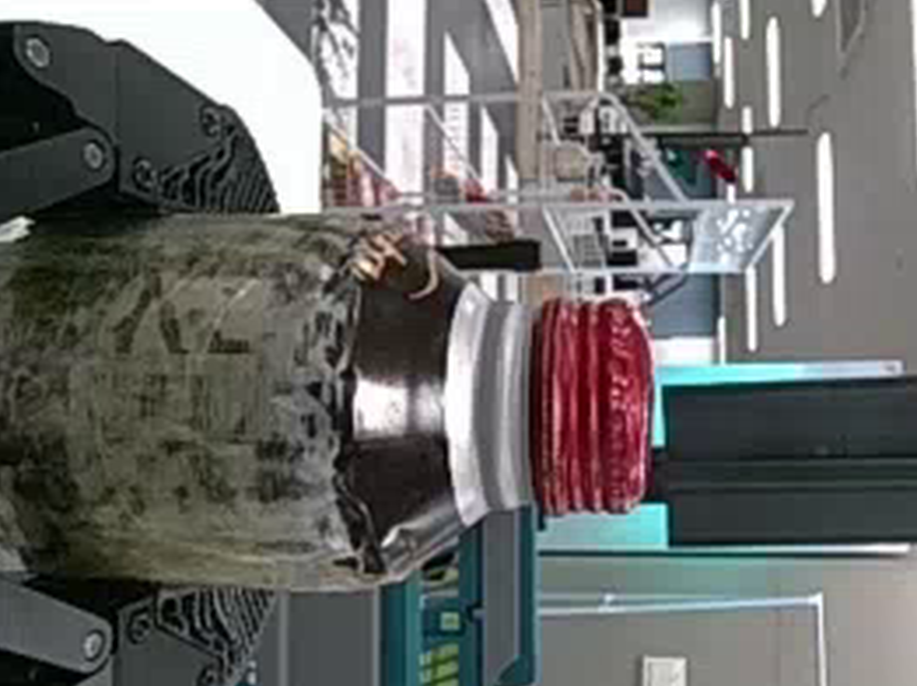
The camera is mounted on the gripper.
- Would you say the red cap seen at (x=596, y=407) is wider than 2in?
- No
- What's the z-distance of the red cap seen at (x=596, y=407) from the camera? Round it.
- 13cm.
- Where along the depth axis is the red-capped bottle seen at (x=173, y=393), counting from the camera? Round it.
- Close to 12cm.
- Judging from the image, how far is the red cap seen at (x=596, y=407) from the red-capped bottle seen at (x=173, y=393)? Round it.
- Best guess: 7cm.
